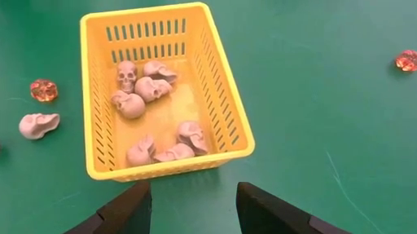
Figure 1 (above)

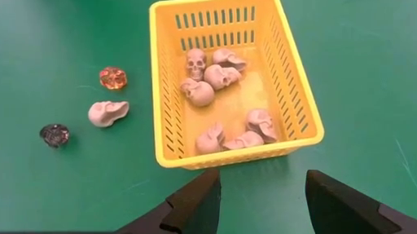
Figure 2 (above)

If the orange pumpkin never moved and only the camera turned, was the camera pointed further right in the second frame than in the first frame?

no

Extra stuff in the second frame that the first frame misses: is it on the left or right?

left

